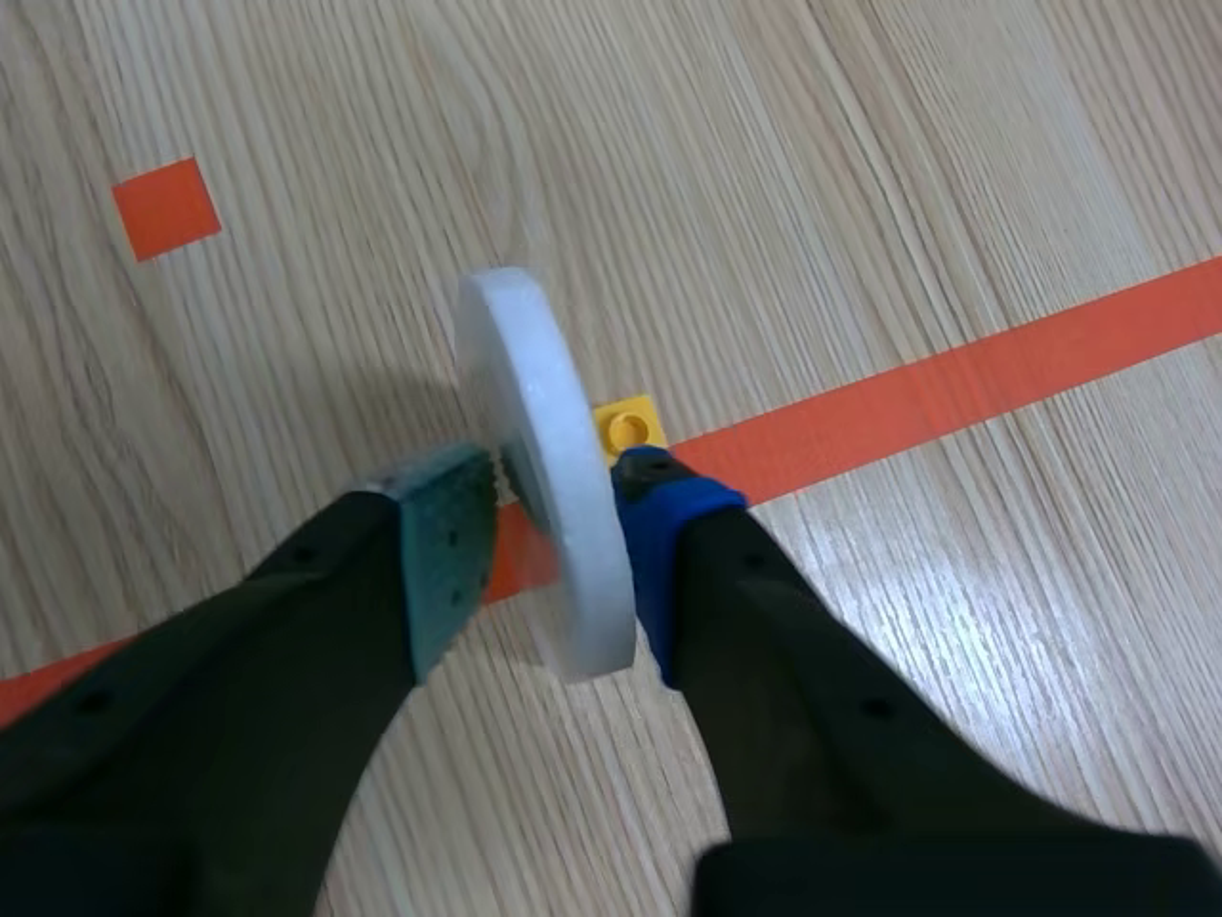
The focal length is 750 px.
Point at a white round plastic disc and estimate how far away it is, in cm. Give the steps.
Position in the image: (516, 362)
Opposite edges: (493, 272), (604, 673)
Apparent size = √((604 − 493)² + (673 − 272)²) = 416 px
Real size ≈ 5.5 cm
Distance = focal length × real size / apparent size = 750 × 5.5 / 416 = 9.9 cm
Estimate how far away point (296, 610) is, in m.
0.079
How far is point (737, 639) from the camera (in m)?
0.083
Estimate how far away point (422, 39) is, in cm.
19.5
